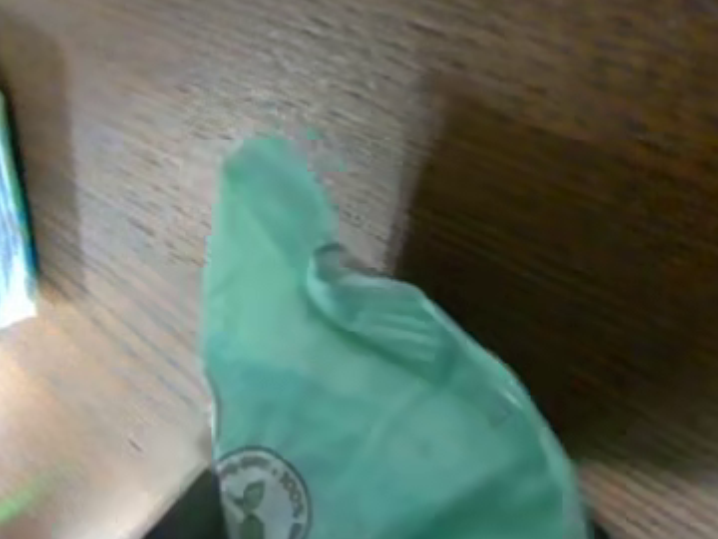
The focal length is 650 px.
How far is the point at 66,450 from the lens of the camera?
0.25m

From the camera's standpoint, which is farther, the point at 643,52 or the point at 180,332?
the point at 180,332

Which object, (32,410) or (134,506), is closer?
(134,506)

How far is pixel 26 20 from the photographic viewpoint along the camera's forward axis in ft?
0.49

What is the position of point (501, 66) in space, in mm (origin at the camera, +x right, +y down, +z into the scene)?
(18, -25, 79)

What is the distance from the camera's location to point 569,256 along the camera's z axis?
3.28 inches

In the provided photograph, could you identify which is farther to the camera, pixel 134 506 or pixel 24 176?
pixel 134 506

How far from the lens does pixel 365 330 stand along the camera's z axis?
0.242 ft

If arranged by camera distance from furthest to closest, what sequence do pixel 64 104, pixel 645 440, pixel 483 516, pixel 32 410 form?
pixel 32 410
pixel 64 104
pixel 645 440
pixel 483 516

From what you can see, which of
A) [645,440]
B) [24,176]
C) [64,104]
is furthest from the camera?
[24,176]

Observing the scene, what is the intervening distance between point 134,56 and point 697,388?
0.373 feet

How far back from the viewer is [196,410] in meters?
0.17

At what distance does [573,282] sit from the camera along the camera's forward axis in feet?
0.28

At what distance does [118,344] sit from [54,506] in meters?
0.16

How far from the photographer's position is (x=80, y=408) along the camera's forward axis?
225mm

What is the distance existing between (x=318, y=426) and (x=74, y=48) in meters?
0.11

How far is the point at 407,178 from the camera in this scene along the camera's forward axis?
0.313 ft

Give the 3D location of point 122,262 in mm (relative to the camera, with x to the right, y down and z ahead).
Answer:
(-59, -2, 163)

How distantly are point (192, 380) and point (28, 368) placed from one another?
11.7cm

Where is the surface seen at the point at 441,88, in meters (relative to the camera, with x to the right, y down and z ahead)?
(0.011, -0.024, 0.086)

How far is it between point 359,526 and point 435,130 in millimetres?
52

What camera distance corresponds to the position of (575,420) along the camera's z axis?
0.09 metres

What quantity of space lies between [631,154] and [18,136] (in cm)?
16.0
